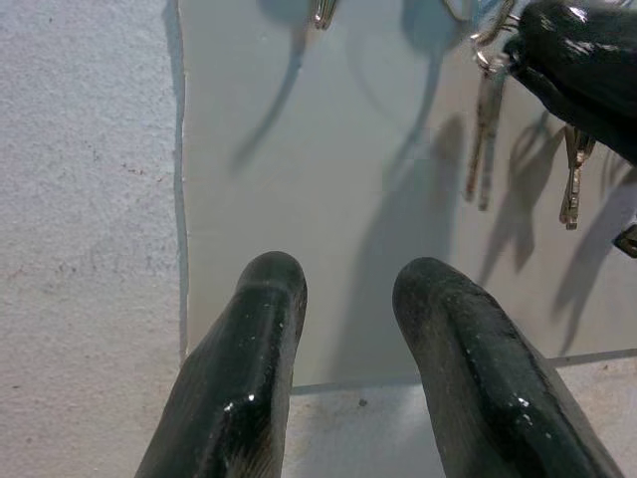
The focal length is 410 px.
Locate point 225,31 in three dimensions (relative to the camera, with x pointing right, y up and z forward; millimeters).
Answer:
(-34, 70, 139)

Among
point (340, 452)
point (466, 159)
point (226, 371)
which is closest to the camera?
point (226, 371)

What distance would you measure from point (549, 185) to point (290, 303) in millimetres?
166

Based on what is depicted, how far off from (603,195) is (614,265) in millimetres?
46

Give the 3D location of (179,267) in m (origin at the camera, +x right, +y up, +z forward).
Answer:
(-0.057, -0.013, 0.162)

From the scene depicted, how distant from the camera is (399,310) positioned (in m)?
0.102

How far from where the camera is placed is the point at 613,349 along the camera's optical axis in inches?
9.81

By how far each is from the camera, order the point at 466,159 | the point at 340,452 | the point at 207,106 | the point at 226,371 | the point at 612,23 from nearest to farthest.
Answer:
the point at 226,371 < the point at 612,23 < the point at 207,106 < the point at 466,159 < the point at 340,452

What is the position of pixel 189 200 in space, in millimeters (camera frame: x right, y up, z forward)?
(-51, 13, 155)

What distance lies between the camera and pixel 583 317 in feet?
0.761

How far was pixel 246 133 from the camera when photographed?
15.1 cm

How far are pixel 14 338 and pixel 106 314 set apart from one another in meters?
0.033

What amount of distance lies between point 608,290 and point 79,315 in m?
0.266

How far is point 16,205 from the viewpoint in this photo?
0.462 ft

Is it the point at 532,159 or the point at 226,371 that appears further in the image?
the point at 532,159

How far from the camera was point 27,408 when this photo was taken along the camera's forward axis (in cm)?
16.5

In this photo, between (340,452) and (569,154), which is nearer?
(569,154)

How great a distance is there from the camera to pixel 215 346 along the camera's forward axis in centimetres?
6.5

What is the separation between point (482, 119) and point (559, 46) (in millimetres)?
51

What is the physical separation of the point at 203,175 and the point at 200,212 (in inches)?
0.56

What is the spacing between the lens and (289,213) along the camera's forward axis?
165mm

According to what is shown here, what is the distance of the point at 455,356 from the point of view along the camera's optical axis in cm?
6.8
